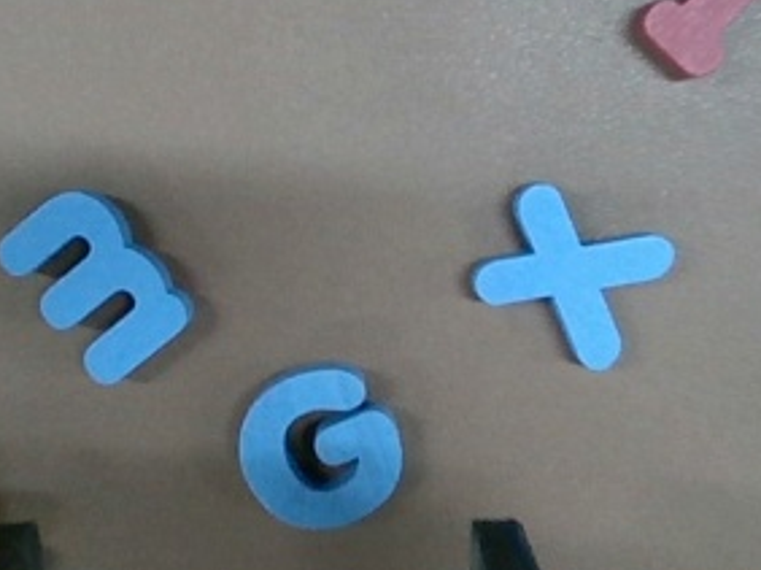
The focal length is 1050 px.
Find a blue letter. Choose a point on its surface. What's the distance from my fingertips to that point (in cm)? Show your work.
Where the fingertips would meet: pixel (255, 563), depth ≈ 16.4 cm
Blue letter: pixel (117, 266), depth ≈ 20.2 cm
Forward = object depth - fingertip depth = 20.2 - 16.4 = 3.8 cm
Right of the fingertips ≈ -2.9 cm
Down from the fingertips ≈ -4.4 cm
Straight-line distance = √(forward² + right² + down²) = √(3.8² + (-2.9)² + (-4.4)²) = 6.5 cm
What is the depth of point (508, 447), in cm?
20.7
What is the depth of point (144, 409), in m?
0.21
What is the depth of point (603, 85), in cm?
20.1
